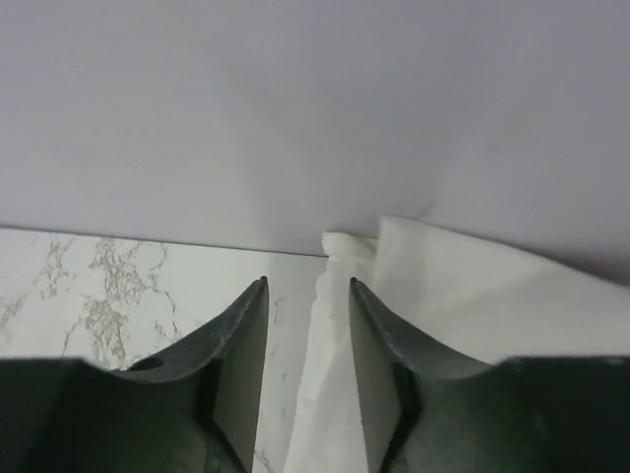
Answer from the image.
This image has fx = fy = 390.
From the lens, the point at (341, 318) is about 20.4 cm away.
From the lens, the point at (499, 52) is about 9.1 cm away.
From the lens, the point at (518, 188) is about 15.0 cm away.
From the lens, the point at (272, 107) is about 12.2 cm away.
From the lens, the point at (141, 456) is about 4.7 cm away.
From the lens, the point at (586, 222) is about 16.9 cm away.
